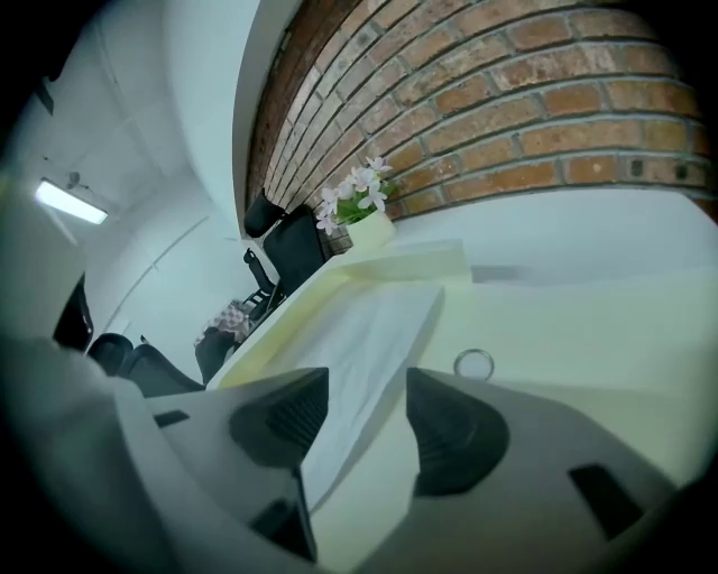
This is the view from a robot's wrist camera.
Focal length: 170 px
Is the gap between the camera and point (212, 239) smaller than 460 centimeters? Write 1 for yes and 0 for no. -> 1
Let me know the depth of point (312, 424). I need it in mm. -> 76 millimeters from the camera.
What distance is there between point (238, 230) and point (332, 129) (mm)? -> My estimate is 2305 millimeters.
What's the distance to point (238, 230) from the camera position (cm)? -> About 196.4 centimeters.
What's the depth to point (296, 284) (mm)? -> 1015 millimeters or so.
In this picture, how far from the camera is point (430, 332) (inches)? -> I'd say 5.9 inches.
